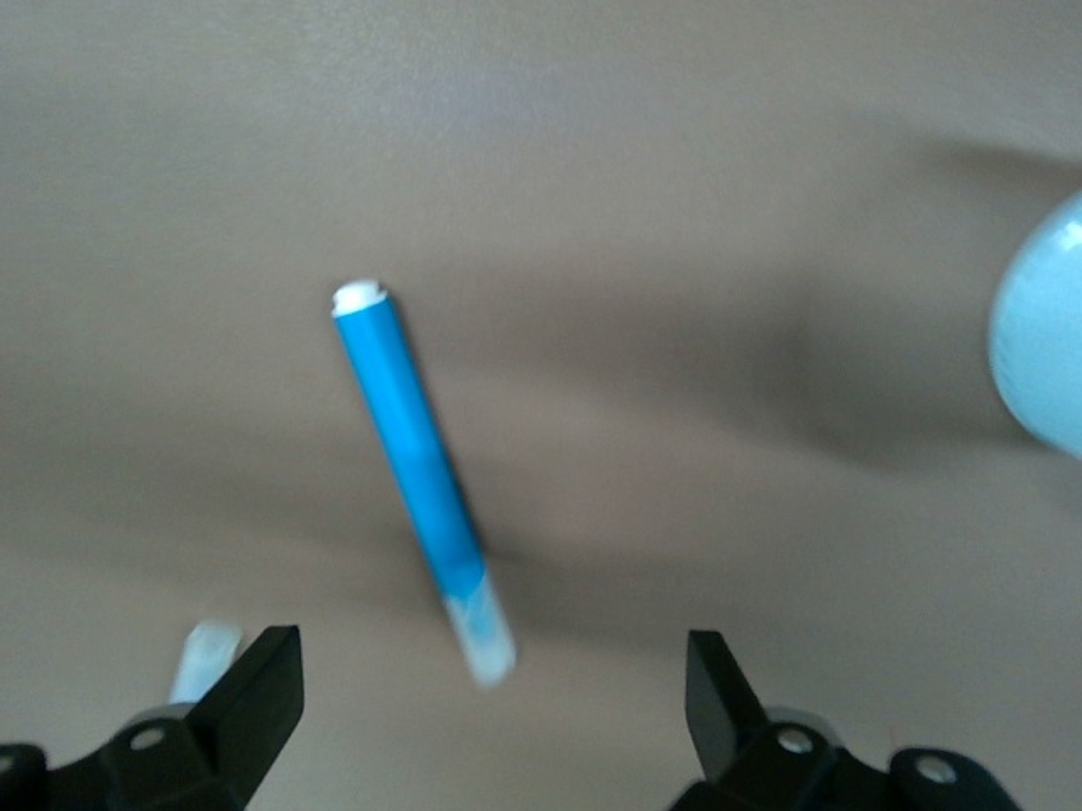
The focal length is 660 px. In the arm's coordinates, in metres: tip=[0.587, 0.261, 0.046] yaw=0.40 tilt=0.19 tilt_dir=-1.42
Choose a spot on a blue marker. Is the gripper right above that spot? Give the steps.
Blue marker: pixel (416, 465)
Spot straight below the gripper: (516, 550)
Error right in the image ~ -0.027 m
Error up in the image ~ 0.033 m
Image right, in the arm's axes = (cos(yaw), sin(yaw)) = (cos(0.40), sin(0.40)) = (0.921, 0.389)
Image up, in the arm's axes = (-sin(yaw), cos(yaw)) = (-0.389, 0.921)
Move = error right * image right + error up * image up = -0.027 * (0.921, 0.389) + 0.033 * (-0.389, 0.921) = (-0.038, 0.020) m
Target = tip + move = (0.587, 0.261) + (-0.038, 0.020) = (0.549, 0.281) m
Distance to move = sqrt((-0.038)**2 + 0.020**2) = 0.043 m
Lined up (within 0.02 m)? 0.043 >= 0.02, so no
